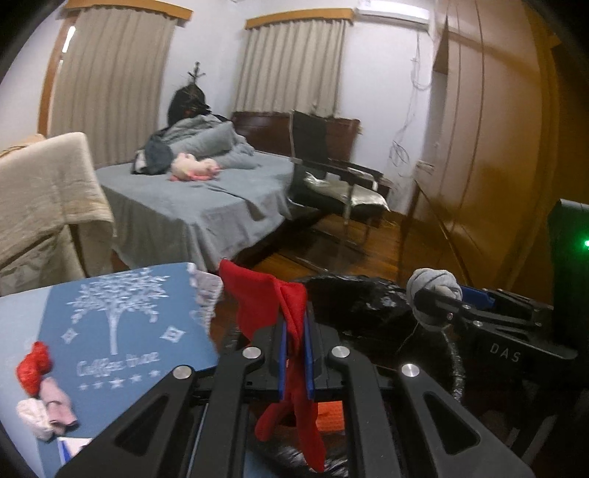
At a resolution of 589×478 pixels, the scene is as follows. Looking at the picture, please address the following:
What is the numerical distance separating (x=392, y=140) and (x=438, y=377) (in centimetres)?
240.7

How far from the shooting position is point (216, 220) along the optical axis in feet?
2.886

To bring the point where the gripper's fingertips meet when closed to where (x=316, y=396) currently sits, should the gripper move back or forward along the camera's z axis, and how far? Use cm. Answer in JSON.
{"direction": "back", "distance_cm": 6.6}

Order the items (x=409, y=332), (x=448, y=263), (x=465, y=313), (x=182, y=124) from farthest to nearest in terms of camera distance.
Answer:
1. (x=182, y=124)
2. (x=448, y=263)
3. (x=409, y=332)
4. (x=465, y=313)

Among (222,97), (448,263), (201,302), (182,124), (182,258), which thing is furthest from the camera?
(222,97)

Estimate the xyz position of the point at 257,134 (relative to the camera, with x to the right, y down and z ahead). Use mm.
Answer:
(-475, -1503, 2625)

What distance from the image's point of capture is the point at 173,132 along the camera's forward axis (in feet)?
4.653

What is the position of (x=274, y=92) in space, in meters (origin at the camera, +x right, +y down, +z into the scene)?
(-0.243, -1.949, 2.282)

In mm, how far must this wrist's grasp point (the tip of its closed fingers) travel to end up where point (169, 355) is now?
213

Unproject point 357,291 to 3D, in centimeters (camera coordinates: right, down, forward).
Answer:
(11.4, 7.4, 39.5)

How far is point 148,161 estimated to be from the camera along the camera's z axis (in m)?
1.266

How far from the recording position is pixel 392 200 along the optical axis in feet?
7.487

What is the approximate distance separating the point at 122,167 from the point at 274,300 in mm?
2144

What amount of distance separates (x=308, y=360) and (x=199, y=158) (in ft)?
5.461

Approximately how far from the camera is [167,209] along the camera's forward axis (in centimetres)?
79.1

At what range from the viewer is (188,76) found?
2.098m

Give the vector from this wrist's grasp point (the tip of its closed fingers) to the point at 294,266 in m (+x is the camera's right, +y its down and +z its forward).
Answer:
(0.001, 0.063, 1.236)

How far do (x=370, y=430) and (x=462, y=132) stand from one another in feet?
2.941

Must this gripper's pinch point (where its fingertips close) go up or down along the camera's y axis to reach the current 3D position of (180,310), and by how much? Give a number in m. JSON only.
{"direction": "down", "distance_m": 0.056}

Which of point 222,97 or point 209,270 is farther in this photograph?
point 222,97

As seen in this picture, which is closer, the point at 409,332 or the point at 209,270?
the point at 409,332

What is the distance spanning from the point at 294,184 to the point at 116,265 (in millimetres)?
1260

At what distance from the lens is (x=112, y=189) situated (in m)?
1.003

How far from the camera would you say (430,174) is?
1.173 metres

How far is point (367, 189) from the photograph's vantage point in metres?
1.379

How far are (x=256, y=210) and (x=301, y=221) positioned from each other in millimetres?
604
